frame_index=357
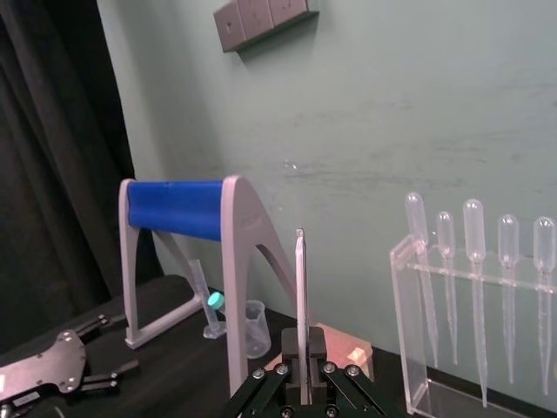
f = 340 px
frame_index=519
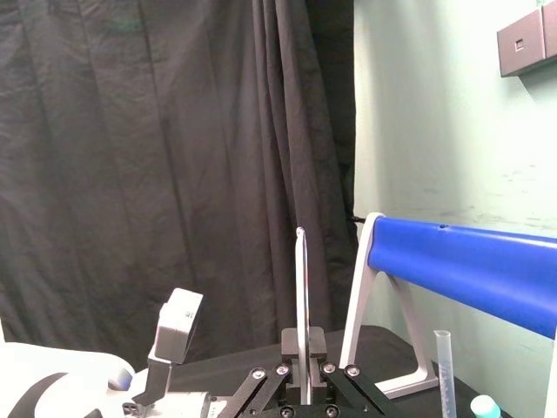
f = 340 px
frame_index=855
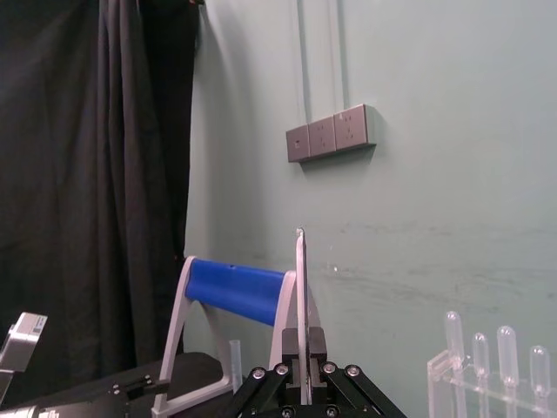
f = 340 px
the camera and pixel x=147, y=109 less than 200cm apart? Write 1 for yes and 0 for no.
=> 1
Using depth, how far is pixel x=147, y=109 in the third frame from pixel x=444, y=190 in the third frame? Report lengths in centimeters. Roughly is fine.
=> 83cm
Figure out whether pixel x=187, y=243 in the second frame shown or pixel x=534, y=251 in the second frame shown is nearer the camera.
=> pixel x=534, y=251 in the second frame shown
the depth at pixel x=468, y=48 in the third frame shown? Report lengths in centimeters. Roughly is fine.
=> 61cm
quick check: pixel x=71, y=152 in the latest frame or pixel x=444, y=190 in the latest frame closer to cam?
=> pixel x=444, y=190 in the latest frame
